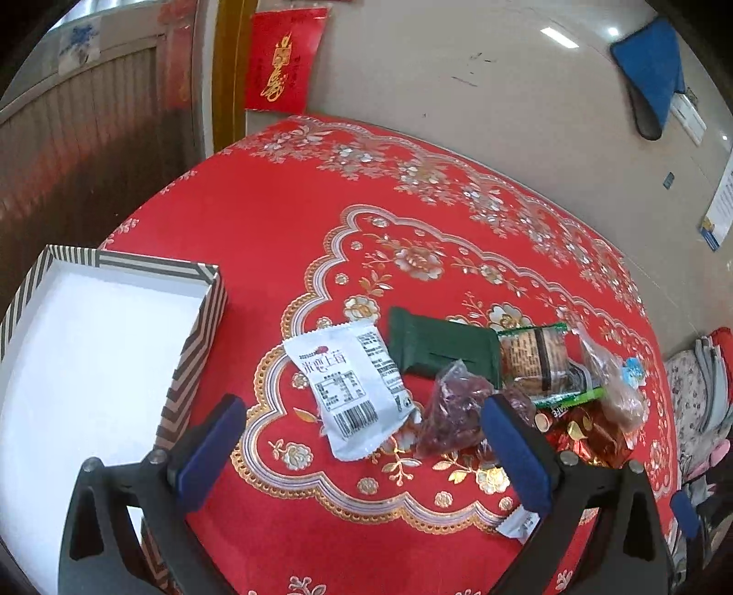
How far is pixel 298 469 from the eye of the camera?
138mm

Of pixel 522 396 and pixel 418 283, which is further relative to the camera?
pixel 418 283

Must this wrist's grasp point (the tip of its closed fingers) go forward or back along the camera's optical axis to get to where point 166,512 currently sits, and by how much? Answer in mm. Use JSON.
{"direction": "back", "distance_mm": 88}

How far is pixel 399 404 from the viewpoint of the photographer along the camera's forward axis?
0.501ft

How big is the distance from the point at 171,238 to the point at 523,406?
0.310 meters

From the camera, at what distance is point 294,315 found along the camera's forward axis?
0.641 ft

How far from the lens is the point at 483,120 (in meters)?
0.423

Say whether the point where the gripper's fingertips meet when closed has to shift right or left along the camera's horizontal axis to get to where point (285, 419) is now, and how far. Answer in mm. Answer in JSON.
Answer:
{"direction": "left", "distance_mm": 45}

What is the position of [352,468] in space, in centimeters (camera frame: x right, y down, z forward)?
(-0.5, 8.9, 14.5)

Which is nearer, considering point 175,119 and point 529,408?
point 529,408

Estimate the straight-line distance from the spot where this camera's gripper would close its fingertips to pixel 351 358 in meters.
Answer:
0.037

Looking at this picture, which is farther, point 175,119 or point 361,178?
point 175,119

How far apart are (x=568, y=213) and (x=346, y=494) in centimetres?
67.5

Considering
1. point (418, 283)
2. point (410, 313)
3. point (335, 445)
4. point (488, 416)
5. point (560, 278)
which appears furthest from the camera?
point (560, 278)

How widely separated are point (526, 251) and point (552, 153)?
0.327m

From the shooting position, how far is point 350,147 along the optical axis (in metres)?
0.386

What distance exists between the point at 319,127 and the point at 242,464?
0.508 m

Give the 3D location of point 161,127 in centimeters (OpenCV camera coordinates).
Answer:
(-38.9, -36.2, 34.6)

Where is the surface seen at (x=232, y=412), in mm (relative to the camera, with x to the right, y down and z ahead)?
(-49, 37, 95)

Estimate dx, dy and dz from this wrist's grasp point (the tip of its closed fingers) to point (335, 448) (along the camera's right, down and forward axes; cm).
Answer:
(-1.4, 3.8, 0.9)

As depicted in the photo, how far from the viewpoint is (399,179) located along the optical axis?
34.8 centimetres

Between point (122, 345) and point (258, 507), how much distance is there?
0.144 m

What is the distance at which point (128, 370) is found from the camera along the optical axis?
138mm

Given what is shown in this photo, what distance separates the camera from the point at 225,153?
0.316m

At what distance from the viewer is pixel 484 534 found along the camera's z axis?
12.9cm

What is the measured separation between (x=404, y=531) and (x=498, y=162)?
628mm

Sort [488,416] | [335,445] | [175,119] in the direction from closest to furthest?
1. [488,416]
2. [335,445]
3. [175,119]
